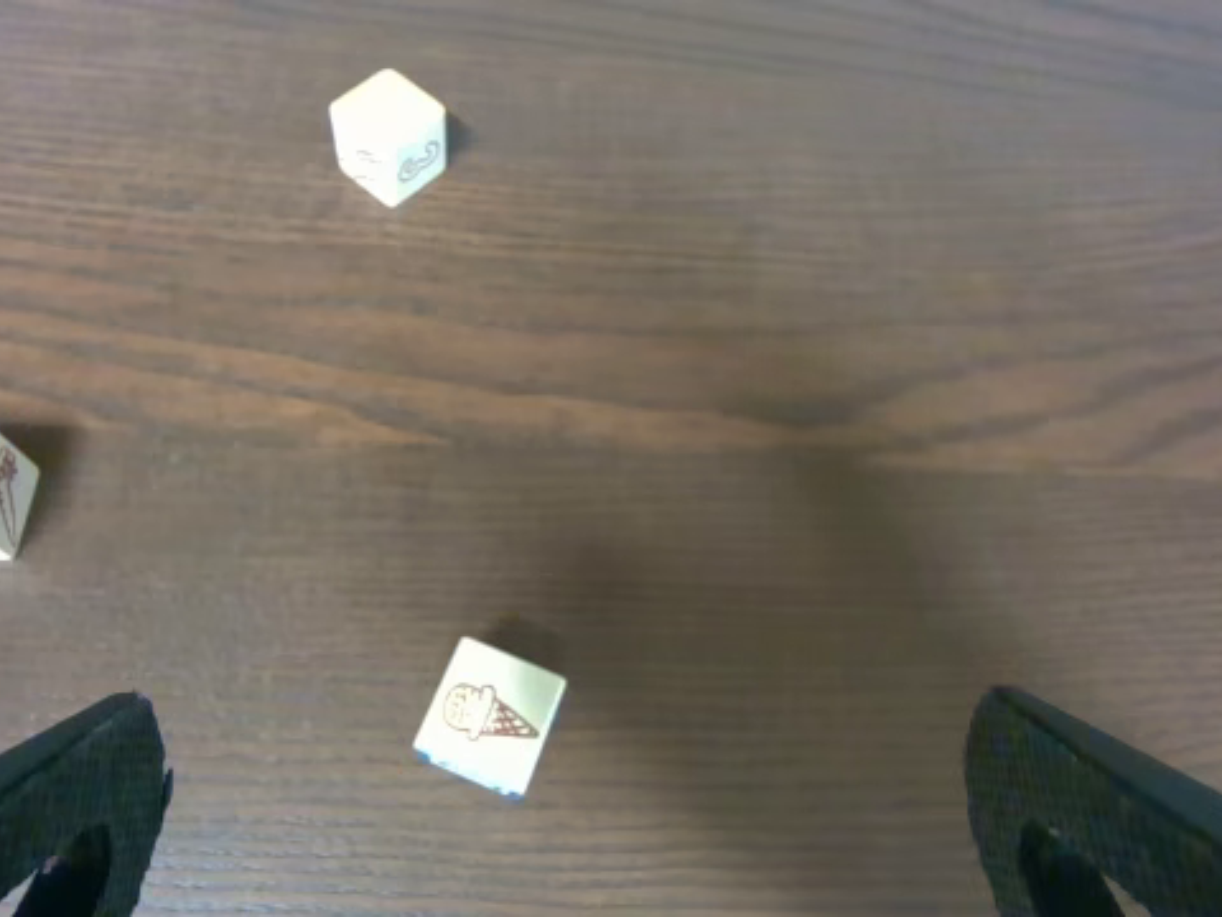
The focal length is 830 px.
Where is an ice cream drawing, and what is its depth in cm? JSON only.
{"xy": [477, 714], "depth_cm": 20.7}
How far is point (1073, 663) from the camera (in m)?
0.260
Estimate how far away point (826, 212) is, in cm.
33.1
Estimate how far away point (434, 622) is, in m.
0.246
